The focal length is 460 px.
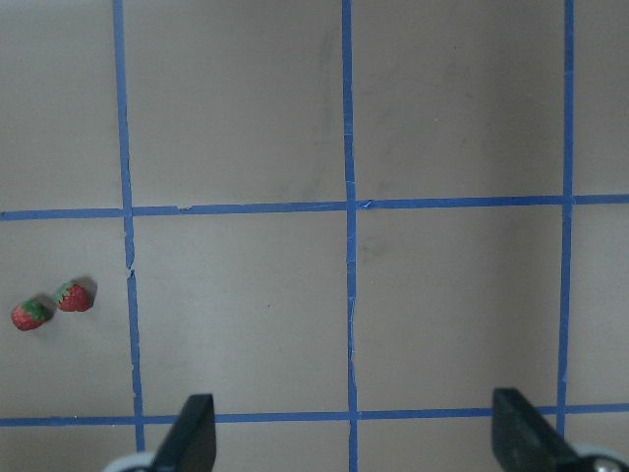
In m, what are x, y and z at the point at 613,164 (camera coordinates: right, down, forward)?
(0.323, -0.079, 0.493)

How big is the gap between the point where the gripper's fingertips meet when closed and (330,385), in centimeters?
37.2

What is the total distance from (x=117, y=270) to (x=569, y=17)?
21.91 inches

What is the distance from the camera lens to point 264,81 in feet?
1.59

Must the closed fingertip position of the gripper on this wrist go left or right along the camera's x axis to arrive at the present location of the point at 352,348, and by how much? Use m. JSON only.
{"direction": "right", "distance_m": 0.029}

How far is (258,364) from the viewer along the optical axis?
51.4cm

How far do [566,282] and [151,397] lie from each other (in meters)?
0.48

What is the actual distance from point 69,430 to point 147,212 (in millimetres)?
267

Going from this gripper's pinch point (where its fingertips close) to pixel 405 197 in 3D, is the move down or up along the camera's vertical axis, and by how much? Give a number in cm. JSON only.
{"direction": "up", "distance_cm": 10.2}

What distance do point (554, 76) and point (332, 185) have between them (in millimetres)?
263

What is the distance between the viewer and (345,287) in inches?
19.91

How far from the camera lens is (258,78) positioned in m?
0.48

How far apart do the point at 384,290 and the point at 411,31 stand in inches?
10.93

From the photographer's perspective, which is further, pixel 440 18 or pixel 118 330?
pixel 118 330

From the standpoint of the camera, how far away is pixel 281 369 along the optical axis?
1.687 feet

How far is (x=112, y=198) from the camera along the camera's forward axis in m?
0.50

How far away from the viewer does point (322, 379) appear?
0.52 meters

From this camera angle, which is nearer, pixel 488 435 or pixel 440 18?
pixel 440 18

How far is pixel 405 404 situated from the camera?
518mm

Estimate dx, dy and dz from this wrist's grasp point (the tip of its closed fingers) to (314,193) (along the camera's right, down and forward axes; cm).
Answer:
(-1.4, -10.6, 33.6)

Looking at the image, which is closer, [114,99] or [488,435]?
[114,99]

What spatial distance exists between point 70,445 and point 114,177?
31.3 cm

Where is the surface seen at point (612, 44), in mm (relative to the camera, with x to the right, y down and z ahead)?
(315, -205, 481)

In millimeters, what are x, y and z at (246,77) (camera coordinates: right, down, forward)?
(-74, -171, 485)

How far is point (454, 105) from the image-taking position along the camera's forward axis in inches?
19.19
